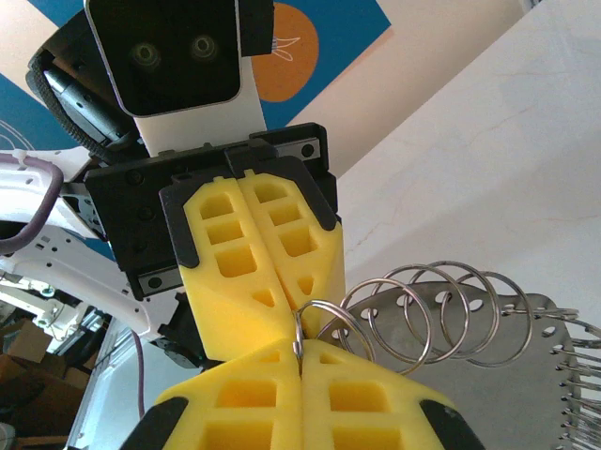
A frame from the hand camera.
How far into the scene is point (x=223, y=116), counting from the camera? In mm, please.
148
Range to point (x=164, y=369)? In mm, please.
709
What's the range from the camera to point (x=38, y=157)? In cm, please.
31.0
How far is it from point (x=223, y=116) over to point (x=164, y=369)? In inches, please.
27.1
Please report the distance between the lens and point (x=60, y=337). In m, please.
1.241
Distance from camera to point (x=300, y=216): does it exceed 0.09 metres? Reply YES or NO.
YES.
